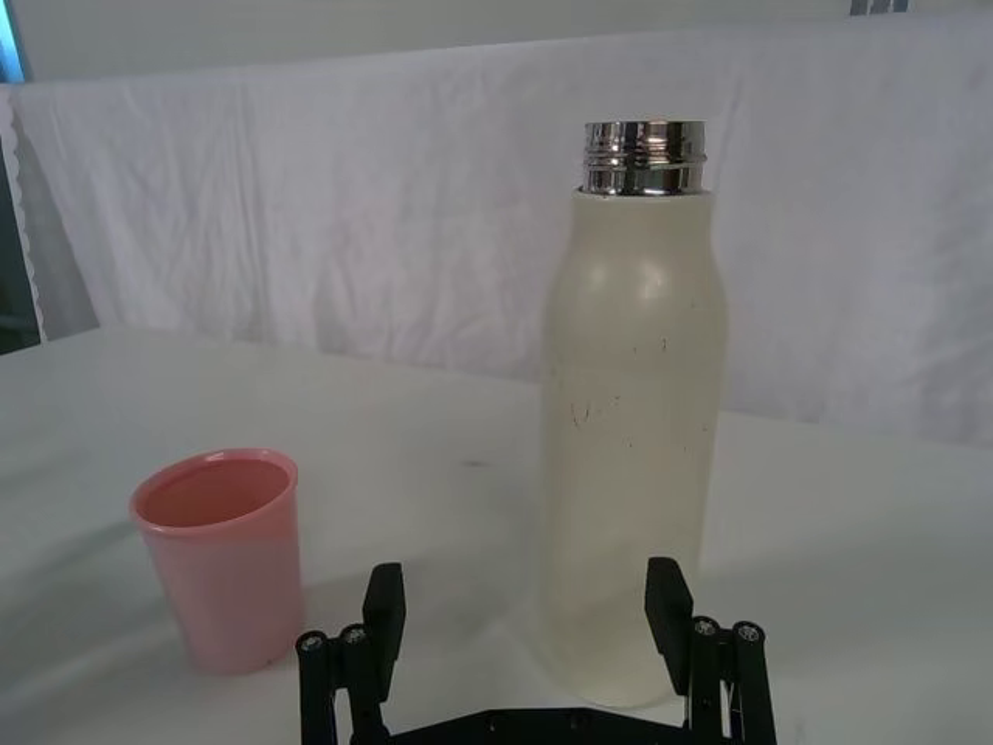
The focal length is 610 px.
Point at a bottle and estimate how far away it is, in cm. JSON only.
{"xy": [633, 419], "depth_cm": 21.0}
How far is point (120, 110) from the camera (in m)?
0.763
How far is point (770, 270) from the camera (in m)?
0.532
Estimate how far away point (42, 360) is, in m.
0.694
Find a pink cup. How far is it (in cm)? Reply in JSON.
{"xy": [228, 553], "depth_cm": 24.3}
